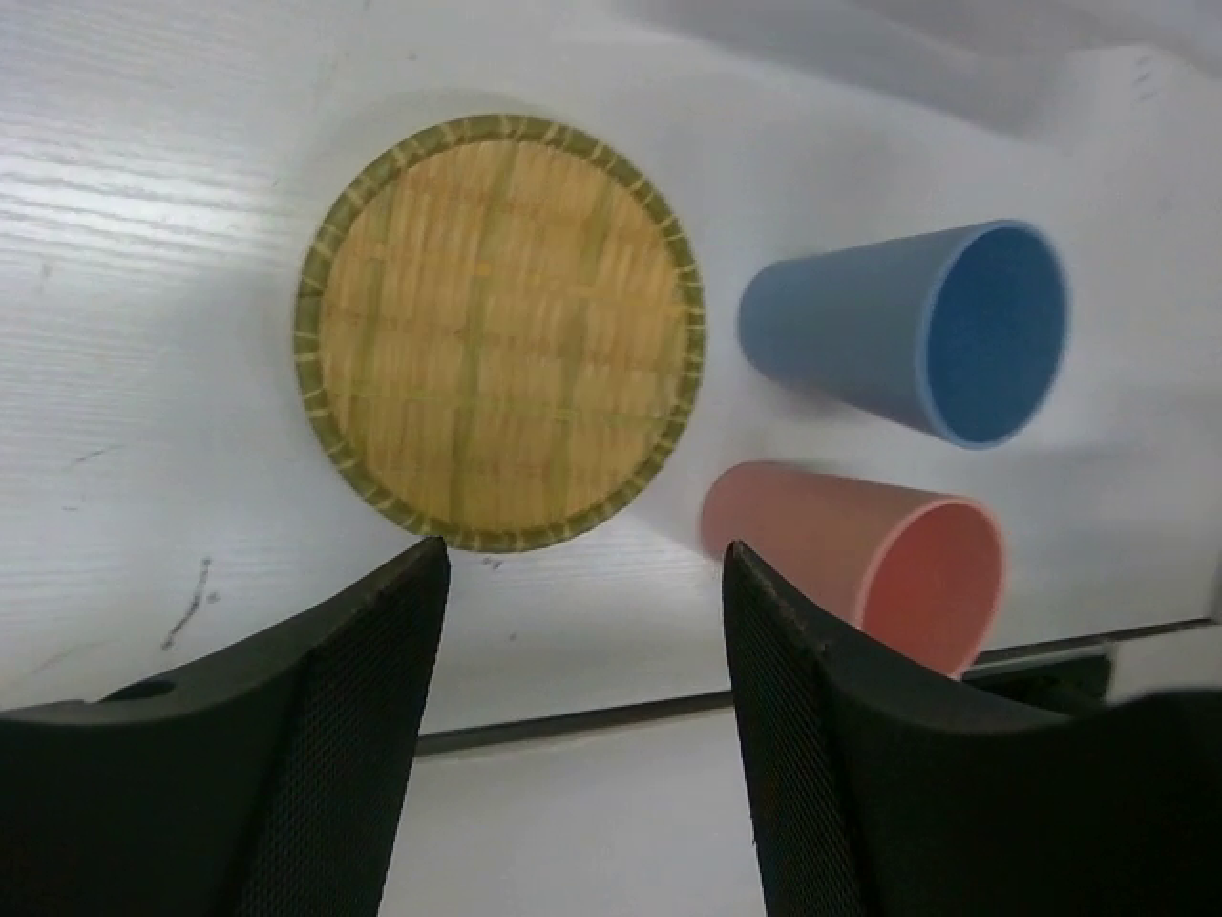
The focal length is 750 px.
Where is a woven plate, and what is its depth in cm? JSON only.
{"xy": [499, 335], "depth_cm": 31.7}
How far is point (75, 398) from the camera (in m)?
0.260
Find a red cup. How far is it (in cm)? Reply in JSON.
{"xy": [902, 562], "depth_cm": 35.5}
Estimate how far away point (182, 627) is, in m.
0.292
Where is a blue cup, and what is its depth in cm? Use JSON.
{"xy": [978, 352], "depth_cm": 33.0}
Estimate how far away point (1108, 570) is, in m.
0.598
